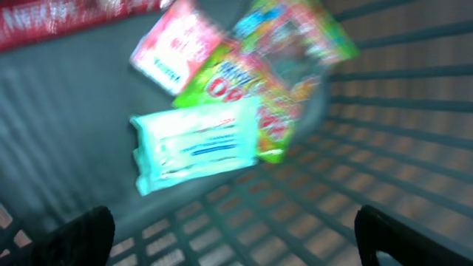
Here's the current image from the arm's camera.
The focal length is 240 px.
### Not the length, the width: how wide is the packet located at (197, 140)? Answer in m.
0.074 meters.

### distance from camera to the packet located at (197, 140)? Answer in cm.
23.6 centimeters.

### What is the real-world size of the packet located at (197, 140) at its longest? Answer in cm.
12.7 centimeters.

